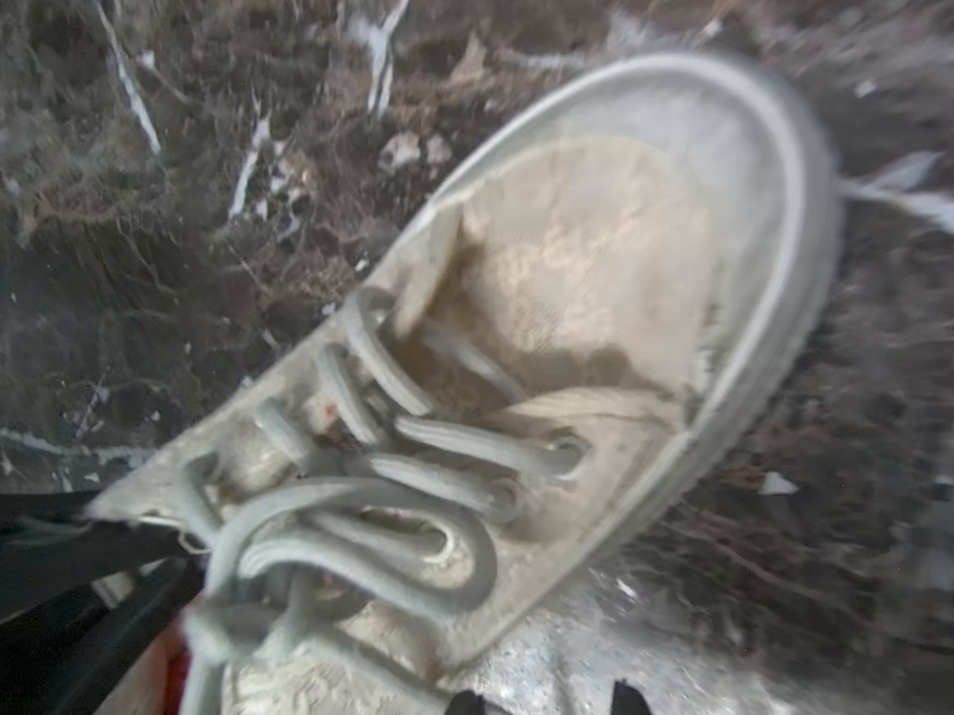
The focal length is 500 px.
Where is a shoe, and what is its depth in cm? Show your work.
Location: (568, 339)
Edge pixels: (338, 311), (579, 566)
Size in the image = √((579 - 338)² + (566 - 311)²) = 351 px
Actual size ≈ 7.3 cm
Depth = focal length × actual size / size in the image = 500 × 7.3 / 351 = 10.4 cm
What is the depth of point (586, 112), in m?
0.106
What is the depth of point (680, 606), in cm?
14.4
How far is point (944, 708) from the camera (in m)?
0.124
